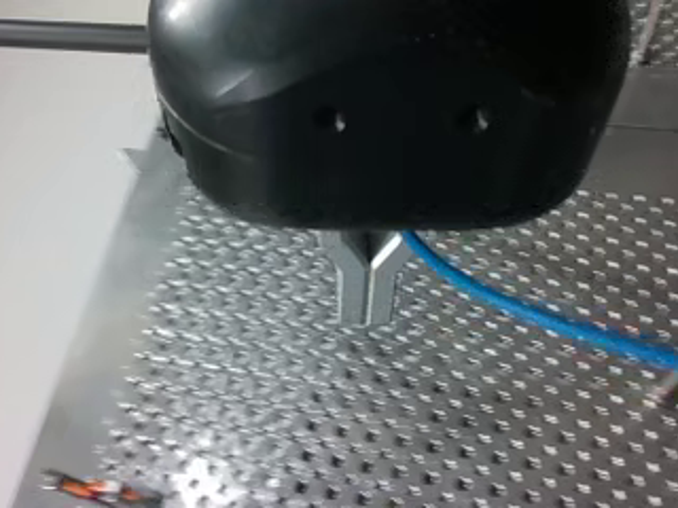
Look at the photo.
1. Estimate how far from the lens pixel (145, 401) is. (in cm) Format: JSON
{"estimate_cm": 44.5}
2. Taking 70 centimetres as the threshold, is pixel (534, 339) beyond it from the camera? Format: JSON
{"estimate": false}
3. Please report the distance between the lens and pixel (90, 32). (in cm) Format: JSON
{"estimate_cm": 69.0}
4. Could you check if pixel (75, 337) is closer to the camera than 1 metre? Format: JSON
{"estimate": true}
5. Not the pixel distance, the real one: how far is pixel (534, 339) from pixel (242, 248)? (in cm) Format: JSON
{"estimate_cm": 22.7}
